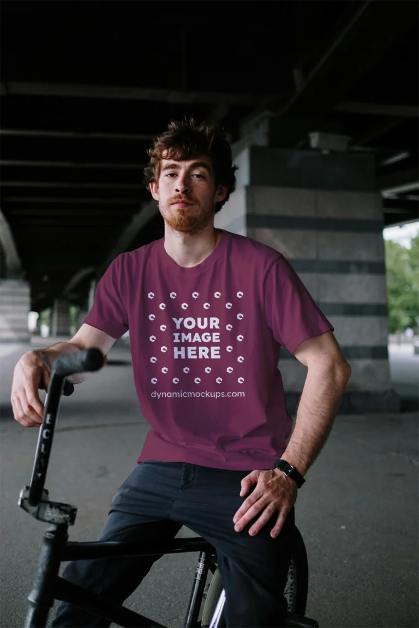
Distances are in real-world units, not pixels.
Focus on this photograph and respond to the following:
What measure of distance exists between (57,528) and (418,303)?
65.9 meters

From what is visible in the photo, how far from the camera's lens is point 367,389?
9602mm

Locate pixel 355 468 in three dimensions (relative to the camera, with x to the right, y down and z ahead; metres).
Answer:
(1.40, 1.48, 5.91)

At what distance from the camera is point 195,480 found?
192 cm

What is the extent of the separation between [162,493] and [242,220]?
7841mm

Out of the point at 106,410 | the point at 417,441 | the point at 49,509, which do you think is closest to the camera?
the point at 49,509

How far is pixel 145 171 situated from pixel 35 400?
1.05 m

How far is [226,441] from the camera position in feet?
6.47

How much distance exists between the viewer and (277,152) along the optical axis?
9.66m

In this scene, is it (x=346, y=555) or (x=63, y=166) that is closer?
(x=346, y=555)

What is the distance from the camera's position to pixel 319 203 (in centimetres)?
971

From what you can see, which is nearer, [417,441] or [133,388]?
[417,441]

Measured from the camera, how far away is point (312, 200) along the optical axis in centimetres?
967

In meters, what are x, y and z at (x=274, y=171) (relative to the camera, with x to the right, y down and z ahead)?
(1.01, -2.21, 9.63)

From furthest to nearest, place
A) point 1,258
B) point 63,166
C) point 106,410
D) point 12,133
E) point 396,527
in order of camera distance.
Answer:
point 1,258
point 63,166
point 12,133
point 106,410
point 396,527

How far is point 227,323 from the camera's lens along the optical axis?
2002mm

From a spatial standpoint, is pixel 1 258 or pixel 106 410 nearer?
pixel 106 410

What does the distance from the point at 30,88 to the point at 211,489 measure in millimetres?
8417

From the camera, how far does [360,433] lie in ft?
25.4

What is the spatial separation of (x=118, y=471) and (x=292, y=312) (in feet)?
13.8

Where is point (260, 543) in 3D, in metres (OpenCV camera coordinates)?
(0.14, 0.64, 1.73)

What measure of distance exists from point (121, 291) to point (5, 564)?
2300mm

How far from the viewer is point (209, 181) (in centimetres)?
216
